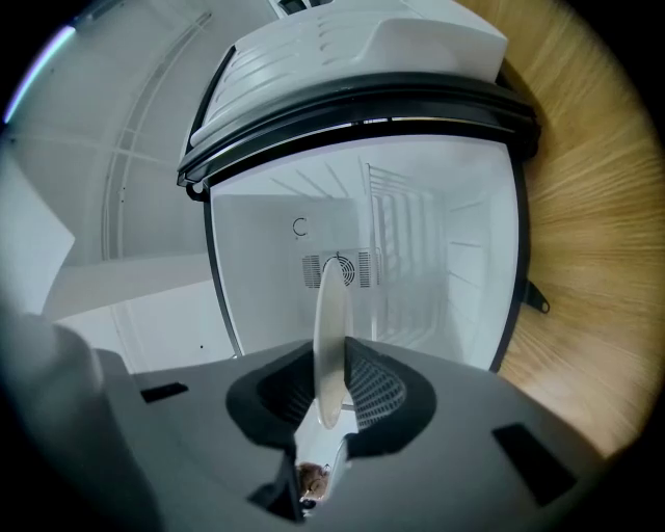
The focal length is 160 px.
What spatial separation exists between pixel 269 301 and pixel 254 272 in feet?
0.256

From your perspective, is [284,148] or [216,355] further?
[216,355]

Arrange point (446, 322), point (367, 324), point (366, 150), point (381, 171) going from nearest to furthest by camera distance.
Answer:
point (366, 150) < point (381, 171) < point (446, 322) < point (367, 324)

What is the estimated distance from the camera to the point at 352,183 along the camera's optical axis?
0.246 meters

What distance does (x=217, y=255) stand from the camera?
0.718 feet

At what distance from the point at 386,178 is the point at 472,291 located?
0.242m

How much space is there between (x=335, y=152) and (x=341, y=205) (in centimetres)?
20.1

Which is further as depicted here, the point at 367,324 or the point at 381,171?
the point at 367,324

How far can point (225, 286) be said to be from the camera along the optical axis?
229 mm

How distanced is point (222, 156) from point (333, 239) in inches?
10.90

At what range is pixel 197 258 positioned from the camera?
3.105ft

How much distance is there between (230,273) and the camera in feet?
0.777

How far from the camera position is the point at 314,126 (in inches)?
4.94

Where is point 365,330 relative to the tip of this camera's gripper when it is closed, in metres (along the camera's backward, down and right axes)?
(-0.296, 0.127, 0.097)

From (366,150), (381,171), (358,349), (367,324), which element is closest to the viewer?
(358,349)

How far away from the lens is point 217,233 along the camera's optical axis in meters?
0.216

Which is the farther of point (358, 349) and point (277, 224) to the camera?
point (277, 224)

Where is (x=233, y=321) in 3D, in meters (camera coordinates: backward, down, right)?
(-0.238, 0.099, -0.172)

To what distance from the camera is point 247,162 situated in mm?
174

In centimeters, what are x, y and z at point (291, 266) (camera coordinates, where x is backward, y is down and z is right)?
(-41.4, 0.4, -11.0)

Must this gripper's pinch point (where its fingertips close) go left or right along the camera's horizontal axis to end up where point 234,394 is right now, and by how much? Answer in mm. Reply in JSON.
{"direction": "left", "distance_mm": 28}

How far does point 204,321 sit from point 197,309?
0.234m

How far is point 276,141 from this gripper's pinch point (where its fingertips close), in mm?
199

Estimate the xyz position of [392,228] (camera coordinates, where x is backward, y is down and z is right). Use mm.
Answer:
(-339, -84, 137)

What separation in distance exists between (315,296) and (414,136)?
1.286 ft

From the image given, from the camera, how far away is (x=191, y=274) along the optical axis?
0.884 metres

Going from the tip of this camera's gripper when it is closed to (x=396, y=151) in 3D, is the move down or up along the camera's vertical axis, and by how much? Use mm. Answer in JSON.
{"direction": "up", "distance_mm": 181}
